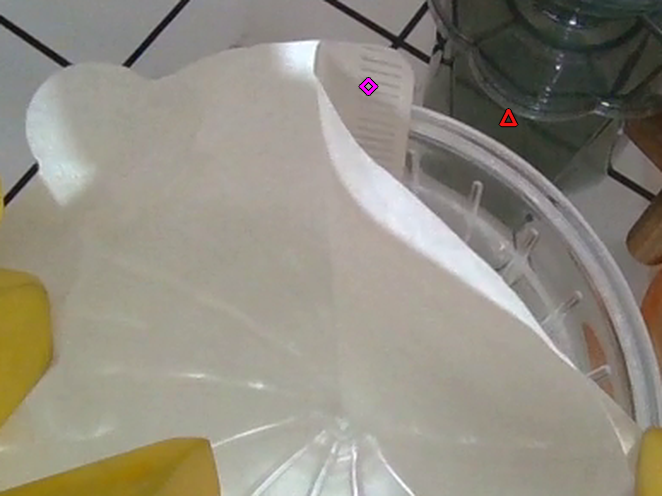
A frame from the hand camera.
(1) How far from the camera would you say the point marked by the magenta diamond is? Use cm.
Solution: 9.9 cm
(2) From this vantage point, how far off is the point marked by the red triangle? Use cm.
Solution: 22.8 cm
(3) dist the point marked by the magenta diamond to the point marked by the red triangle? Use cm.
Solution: 14.2 cm
